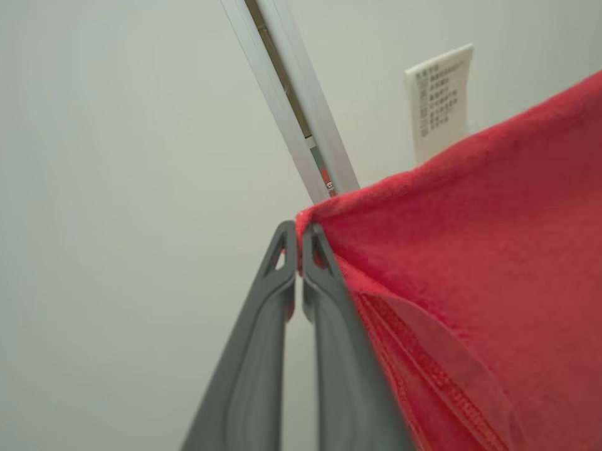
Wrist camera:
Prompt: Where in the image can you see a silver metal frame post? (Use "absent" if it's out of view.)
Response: 294,107

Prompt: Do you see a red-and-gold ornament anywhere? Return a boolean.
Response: false

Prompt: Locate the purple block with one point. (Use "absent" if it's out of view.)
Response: absent

